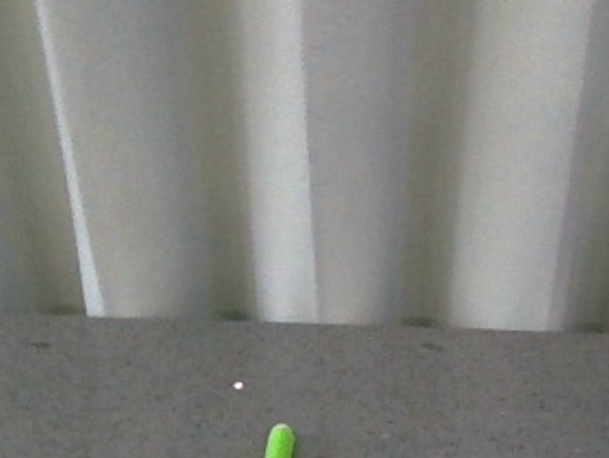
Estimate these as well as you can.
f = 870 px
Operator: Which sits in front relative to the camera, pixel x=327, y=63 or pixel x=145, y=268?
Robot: Pixel x=327, y=63, it seems.
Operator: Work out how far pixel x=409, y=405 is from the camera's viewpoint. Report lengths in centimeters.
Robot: Somewhere near 56.7 centimeters.
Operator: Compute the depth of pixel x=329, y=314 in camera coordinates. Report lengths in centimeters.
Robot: It's roughly 64.9 centimeters from the lens.
